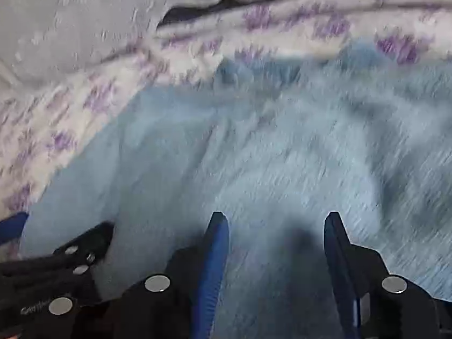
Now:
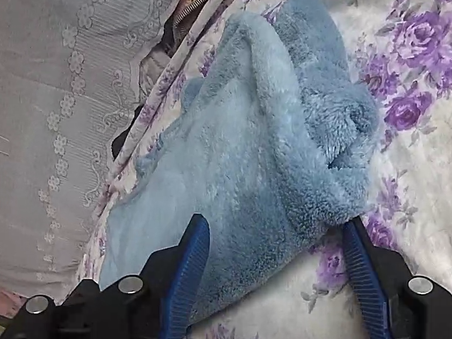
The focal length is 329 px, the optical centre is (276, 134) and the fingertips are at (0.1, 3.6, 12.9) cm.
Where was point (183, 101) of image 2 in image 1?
[343, 52]
